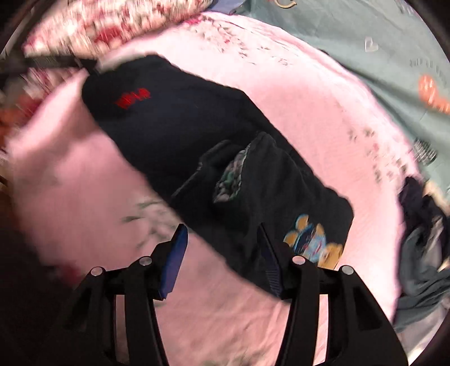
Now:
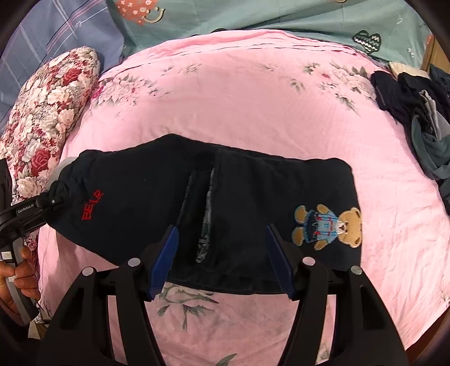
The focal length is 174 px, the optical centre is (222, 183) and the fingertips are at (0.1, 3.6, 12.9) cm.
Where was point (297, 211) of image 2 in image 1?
[301, 217]
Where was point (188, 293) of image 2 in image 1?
[167, 219]
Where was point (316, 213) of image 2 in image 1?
[313, 231]
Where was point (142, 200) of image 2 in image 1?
[183, 118]
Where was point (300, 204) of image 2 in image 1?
[306, 213]
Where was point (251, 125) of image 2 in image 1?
[302, 134]
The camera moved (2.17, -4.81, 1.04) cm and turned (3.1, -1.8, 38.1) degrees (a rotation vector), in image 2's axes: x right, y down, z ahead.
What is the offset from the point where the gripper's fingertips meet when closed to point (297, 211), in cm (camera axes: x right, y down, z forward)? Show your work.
In image 1: (301, 217)
Lens distortion: too large to triangulate
Depth by eye ≈ 16.0 cm
Right of the camera ≈ 7.5 cm
Down from the camera ≈ 2.7 cm
From the fingertips = (right, down, depth) − fingertips = (7.5, 2.7, 16.0) − (0.1, 3.6, 12.9) = (7.4, -0.9, 3.1) cm
Between the fingers? no
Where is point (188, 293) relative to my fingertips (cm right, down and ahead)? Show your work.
In image 1: (167, 219)
Lens distortion: too large to triangulate
Depth by eye ≈ 15.9 cm
Right of the camera ≈ -3.7 cm
Down from the camera ≈ 12.0 cm
From the fingertips = (right, down, depth) − fingertips = (-3.7, 12.0, 15.9) − (0.1, 3.6, 12.9) = (-3.8, 8.4, 3.0) cm
Between the fingers? no
